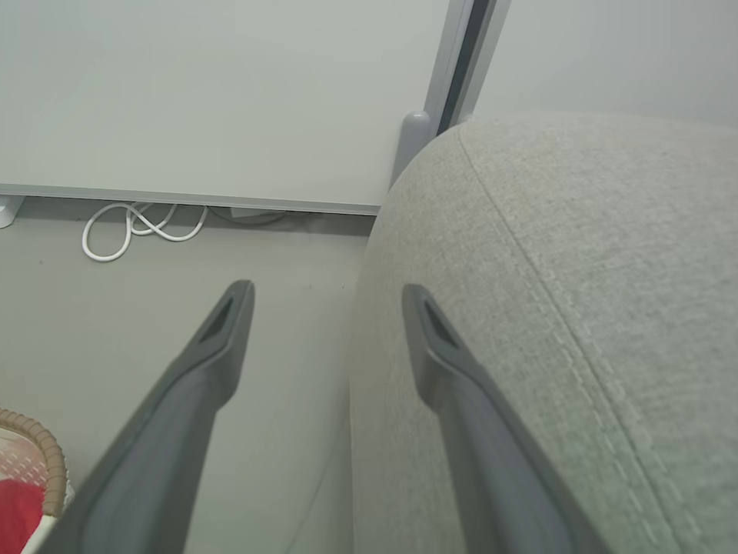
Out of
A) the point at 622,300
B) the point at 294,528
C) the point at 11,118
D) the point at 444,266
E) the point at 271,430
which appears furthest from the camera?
the point at 11,118

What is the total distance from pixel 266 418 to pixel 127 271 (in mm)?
335

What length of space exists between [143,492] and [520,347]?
11.6cm

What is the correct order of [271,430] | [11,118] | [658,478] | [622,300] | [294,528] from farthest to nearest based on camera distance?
[11,118], [271,430], [294,528], [622,300], [658,478]

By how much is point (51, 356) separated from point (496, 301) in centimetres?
53.5

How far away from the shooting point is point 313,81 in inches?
19.58

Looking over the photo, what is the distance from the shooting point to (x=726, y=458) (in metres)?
0.089

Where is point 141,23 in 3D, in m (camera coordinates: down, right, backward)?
(-0.312, -0.278, -0.423)

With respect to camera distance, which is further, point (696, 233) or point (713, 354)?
point (696, 233)

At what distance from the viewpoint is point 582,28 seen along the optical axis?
1.608 ft

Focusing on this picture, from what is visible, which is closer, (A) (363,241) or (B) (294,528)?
(B) (294,528)

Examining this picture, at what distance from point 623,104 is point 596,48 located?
10.3 cm

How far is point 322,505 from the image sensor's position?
0.371 metres

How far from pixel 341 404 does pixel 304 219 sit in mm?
382

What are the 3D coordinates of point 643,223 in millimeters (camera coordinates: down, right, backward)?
(-20, 103, -150)

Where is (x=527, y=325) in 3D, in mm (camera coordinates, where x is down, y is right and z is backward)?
(17, 54, -135)

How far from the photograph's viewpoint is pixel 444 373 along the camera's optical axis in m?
0.078

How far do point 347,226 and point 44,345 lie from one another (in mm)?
505

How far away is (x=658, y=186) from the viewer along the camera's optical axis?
16.9cm

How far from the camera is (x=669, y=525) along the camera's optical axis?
0.278 feet

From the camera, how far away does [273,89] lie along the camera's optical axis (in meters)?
0.497

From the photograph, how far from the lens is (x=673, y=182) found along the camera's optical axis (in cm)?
17.1

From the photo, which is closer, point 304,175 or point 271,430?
point 271,430
